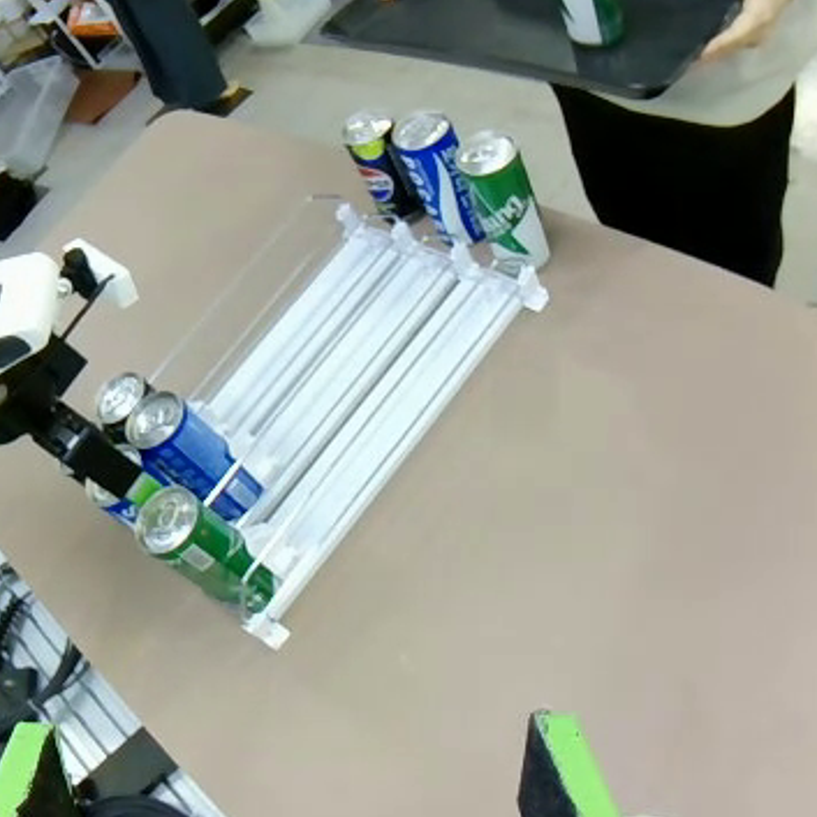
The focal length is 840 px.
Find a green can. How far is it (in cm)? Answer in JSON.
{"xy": [181, 533], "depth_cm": 57.1}
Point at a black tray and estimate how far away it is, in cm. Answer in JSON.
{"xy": [480, 5], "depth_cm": 74.8}
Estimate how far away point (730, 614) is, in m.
0.521
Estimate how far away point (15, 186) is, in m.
2.987
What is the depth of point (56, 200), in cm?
297.9
